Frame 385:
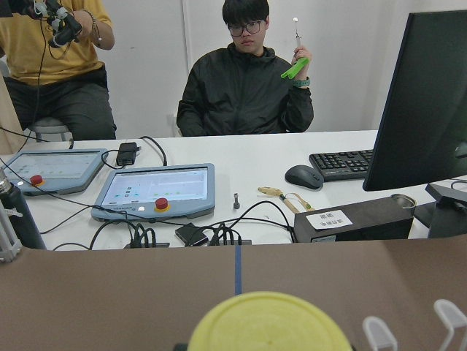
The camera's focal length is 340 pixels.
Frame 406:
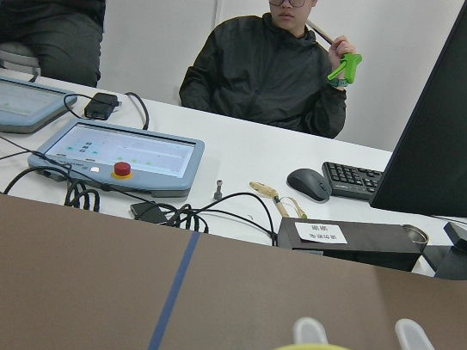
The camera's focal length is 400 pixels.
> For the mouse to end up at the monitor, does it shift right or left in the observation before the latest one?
right
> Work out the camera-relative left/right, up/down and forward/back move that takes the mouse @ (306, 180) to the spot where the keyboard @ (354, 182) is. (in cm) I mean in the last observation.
right: 11.8, down: 0.0, forward: 6.0
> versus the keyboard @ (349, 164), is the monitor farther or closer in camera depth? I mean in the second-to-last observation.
closer
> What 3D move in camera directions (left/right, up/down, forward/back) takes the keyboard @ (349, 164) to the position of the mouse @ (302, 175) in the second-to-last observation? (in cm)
left: 14.7, down: 2.9, back: 6.0
